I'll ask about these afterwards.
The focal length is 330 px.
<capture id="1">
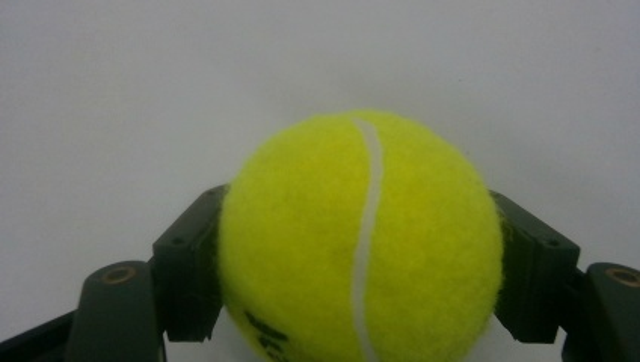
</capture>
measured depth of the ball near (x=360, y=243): 5.9 cm
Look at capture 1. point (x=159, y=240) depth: 6.7 cm
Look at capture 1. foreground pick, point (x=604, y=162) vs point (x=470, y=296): point (x=470, y=296)
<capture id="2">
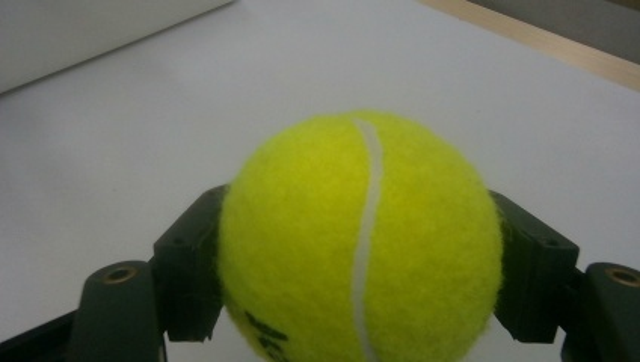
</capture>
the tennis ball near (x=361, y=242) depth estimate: 5.8 cm
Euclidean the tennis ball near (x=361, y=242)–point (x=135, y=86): 27.5 cm
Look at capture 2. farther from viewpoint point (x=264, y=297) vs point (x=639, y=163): point (x=639, y=163)
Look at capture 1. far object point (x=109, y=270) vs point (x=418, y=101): point (x=418, y=101)
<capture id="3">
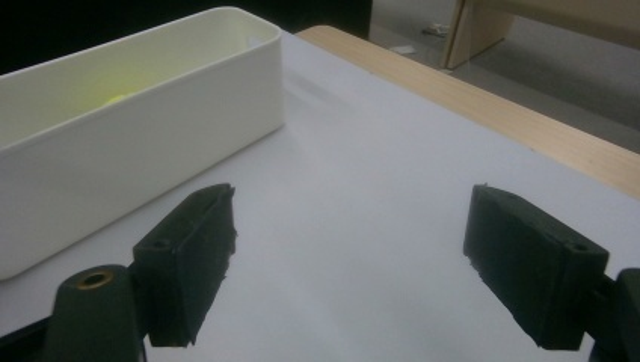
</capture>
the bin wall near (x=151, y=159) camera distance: 24.9 cm
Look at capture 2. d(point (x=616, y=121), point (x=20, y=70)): 46.6 cm
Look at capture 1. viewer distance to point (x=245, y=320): 6.7 cm
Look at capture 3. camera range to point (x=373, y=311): 21.3 cm
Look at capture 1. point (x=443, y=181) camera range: 6.5 cm
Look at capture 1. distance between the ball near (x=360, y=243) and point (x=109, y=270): 5.0 cm
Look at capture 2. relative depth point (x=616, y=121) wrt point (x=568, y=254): 19.4 cm
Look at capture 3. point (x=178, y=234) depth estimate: 7.0 cm
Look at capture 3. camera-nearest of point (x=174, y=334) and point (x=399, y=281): point (x=174, y=334)
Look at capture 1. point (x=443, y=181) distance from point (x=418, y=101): 10.0 cm
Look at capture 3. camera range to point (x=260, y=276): 23.1 cm
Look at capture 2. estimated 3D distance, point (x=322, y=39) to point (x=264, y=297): 30.1 cm
